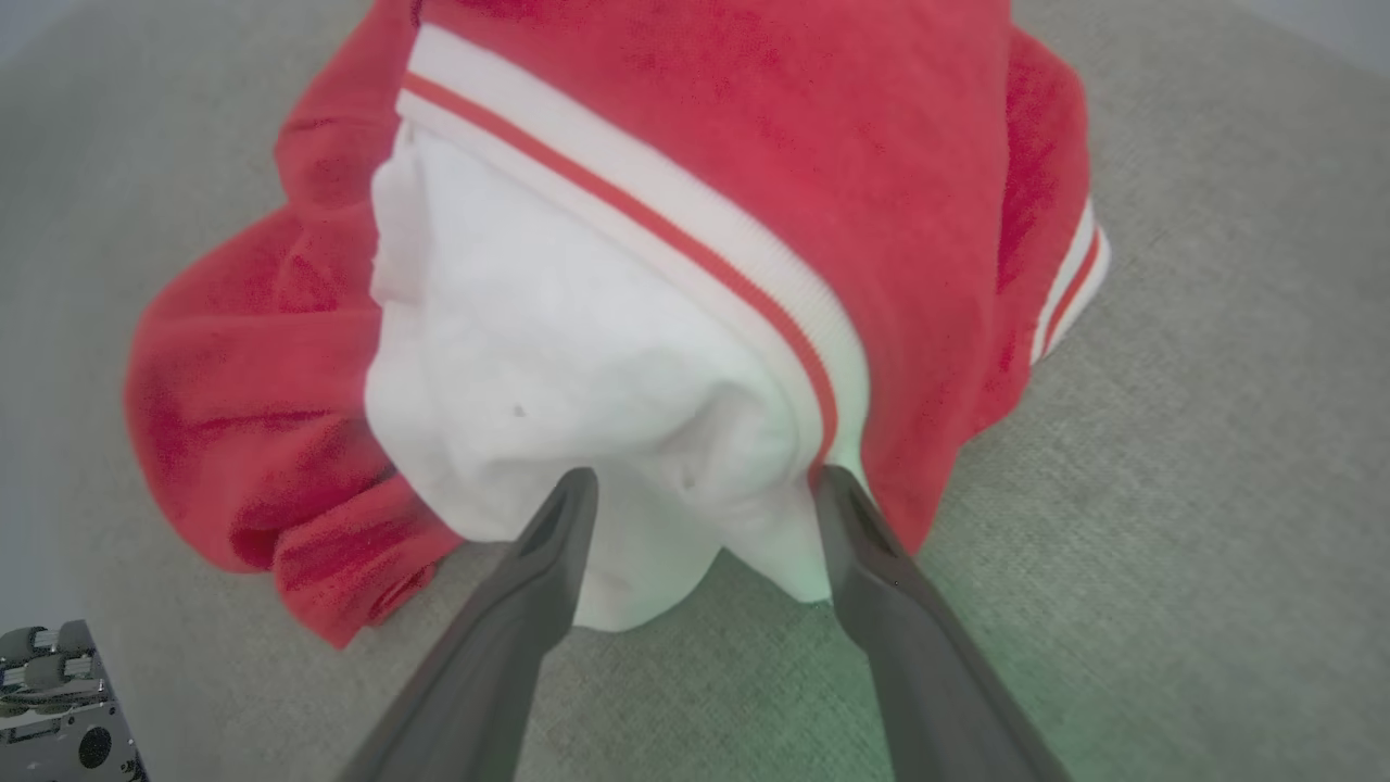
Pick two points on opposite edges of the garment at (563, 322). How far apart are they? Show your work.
Real size ≈ 22.7 cm
Endpoints: (142, 322), (1073, 322)
Apparent size = 1073 - 142 = 931 px
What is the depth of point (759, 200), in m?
0.086
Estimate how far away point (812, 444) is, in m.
0.095
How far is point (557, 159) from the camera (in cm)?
9.0
